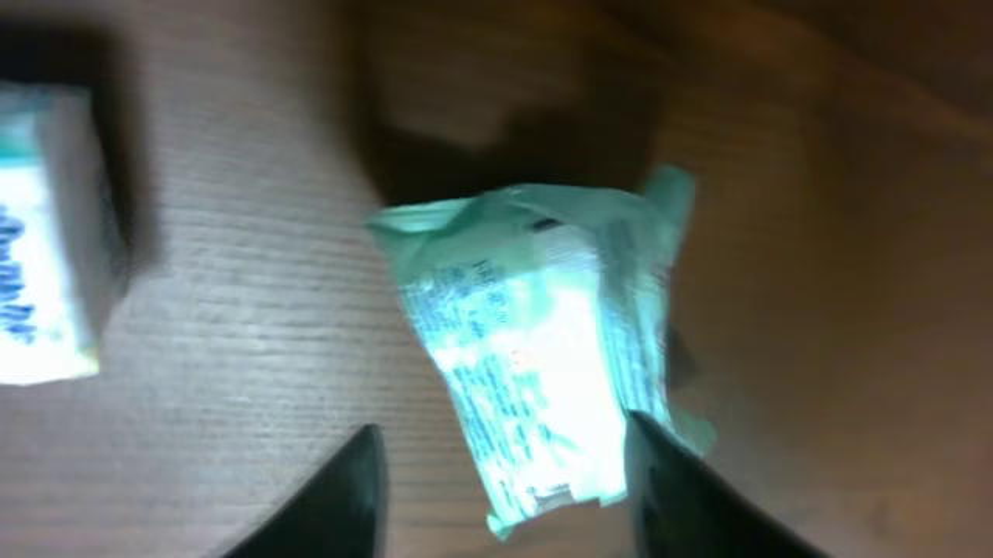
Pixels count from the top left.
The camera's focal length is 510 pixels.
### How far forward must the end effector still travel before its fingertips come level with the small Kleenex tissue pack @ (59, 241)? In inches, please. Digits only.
0.4

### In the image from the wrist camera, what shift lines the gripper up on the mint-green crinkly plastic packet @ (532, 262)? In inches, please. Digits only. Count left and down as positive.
-0.4, -1.0

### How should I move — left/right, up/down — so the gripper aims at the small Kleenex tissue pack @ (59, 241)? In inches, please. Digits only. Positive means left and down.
+3.0, -1.6

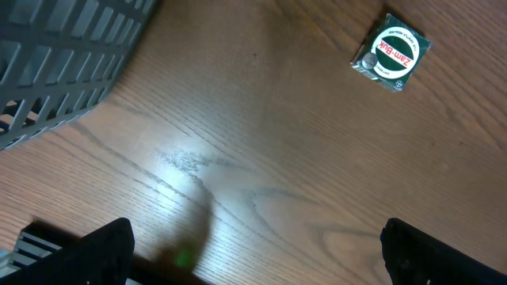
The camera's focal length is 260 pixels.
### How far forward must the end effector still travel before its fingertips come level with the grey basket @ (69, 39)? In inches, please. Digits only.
4.0

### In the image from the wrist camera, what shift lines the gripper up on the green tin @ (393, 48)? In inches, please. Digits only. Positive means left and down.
-6.1, -1.6

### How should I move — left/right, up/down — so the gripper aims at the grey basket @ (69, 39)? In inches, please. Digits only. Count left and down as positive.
+4.6, -2.4

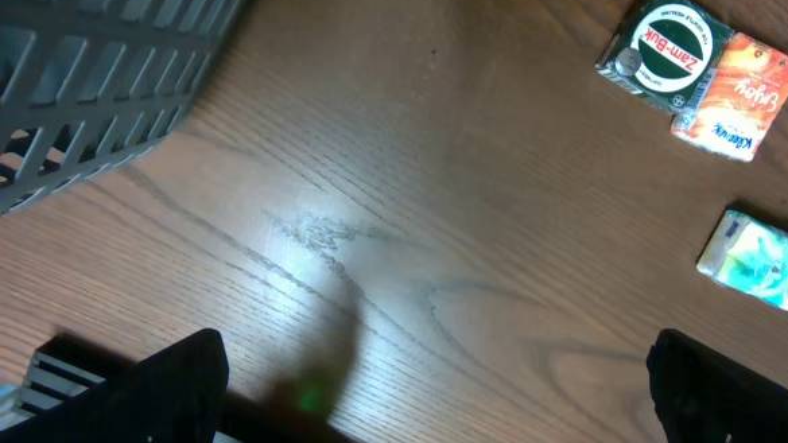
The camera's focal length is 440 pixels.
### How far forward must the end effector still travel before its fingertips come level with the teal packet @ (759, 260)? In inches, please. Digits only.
7.7

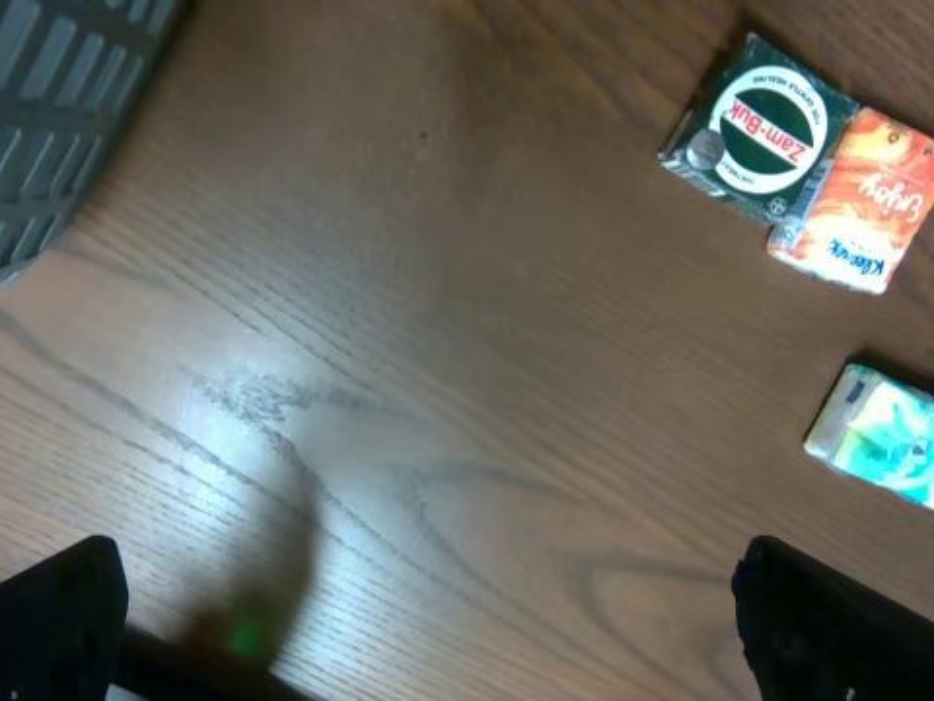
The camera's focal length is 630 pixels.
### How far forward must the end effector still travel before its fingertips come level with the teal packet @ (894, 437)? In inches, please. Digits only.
7.7

